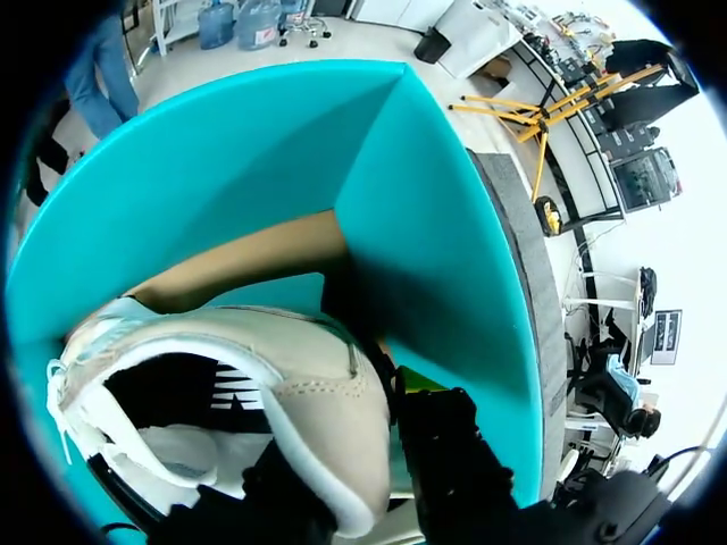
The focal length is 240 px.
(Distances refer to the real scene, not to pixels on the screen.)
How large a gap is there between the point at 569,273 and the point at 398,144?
7.813 feet

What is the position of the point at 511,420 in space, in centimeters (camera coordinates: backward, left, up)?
(-8.4, -6.1, -6.5)

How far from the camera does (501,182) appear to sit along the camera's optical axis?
28.1 centimetres

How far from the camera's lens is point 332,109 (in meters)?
0.073

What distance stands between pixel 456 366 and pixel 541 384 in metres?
0.297

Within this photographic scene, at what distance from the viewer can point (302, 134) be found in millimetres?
81

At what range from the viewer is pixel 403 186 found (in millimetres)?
95

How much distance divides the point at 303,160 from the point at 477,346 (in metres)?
0.116

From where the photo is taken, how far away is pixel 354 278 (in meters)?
0.189

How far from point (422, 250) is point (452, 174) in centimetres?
4.0

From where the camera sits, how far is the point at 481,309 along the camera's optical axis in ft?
0.272

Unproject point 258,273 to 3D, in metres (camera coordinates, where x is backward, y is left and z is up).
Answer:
(-0.160, 0.089, 0.005)

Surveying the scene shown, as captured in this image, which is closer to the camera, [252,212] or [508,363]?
[508,363]

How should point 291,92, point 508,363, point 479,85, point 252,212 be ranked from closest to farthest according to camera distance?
1. point 291,92
2. point 508,363
3. point 252,212
4. point 479,85

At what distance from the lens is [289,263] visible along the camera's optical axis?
0.169m

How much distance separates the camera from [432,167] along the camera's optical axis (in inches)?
2.97

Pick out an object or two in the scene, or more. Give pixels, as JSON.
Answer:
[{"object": "shoe", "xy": [283, 386]}]

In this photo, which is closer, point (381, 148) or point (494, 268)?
point (494, 268)
